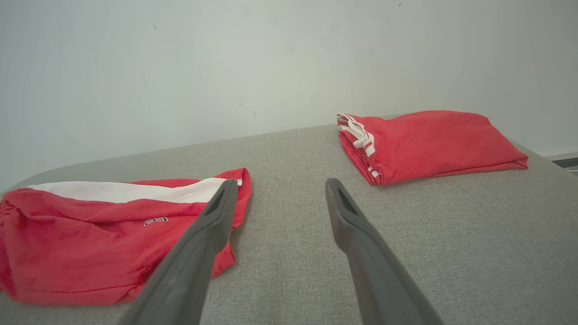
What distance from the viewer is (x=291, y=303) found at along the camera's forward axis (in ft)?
0.53

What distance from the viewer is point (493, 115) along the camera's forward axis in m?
0.54

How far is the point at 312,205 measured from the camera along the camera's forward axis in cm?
23.9

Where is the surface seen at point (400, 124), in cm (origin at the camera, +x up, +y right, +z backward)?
(4.8, 14.5, -28.6)

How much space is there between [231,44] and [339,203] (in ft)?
1.69

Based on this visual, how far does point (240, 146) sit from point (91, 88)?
47.5 centimetres

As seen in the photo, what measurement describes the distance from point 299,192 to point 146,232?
15.9 centimetres

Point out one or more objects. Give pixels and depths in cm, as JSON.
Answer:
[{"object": "garment", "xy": [429, 144], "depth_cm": 25.0}]

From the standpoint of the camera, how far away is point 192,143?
61.9 cm

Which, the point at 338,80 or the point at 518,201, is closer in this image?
the point at 518,201

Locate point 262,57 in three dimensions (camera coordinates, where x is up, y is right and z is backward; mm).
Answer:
(238, -60, -505)

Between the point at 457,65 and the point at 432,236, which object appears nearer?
the point at 432,236

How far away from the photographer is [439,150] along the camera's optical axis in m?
0.24

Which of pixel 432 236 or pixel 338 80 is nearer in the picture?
pixel 432 236

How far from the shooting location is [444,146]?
0.799 feet

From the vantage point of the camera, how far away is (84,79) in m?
0.54

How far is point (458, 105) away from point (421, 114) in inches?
13.35

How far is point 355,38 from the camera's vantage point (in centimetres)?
47.8
